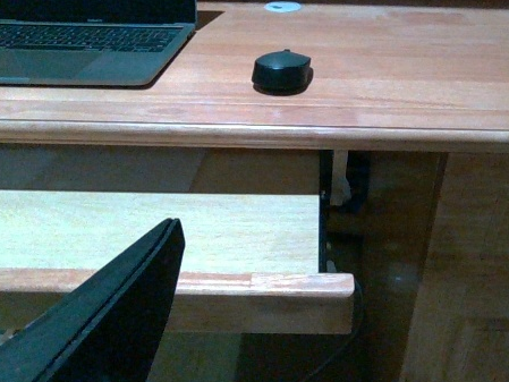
Input: In this image, is the black mouse narrower than 12 cm?
Output: yes
Input: i need the depth for the black mouse
Output: 46.5 cm or so.
